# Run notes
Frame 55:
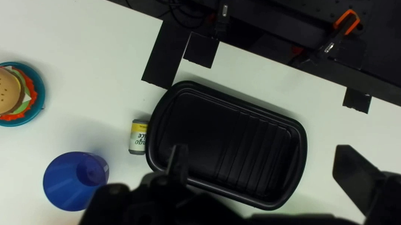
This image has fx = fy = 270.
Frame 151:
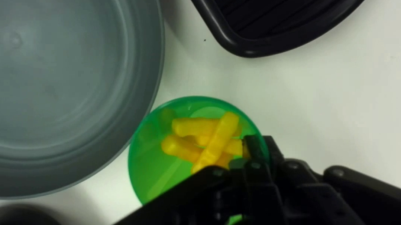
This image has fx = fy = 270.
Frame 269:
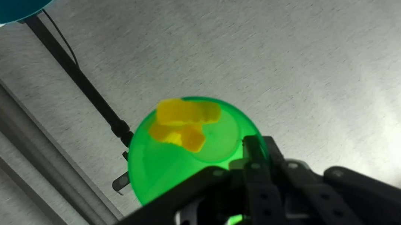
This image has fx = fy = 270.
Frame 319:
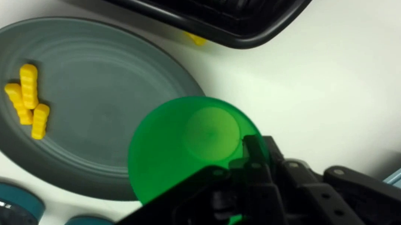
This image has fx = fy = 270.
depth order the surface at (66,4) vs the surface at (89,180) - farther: the surface at (89,180)
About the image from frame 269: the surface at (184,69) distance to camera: 110.0 centimetres
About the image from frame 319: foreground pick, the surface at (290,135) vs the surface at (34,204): the surface at (290,135)
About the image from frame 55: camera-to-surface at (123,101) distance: 45.4 centimetres
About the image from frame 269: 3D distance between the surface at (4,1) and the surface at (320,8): 122.9 centimetres
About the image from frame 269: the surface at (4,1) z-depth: 33.5 centimetres
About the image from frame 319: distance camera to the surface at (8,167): 39.1 centimetres
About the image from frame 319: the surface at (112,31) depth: 24.1 centimetres
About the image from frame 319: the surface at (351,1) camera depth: 22.9 centimetres
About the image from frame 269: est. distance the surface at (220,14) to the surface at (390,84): 98.2 centimetres
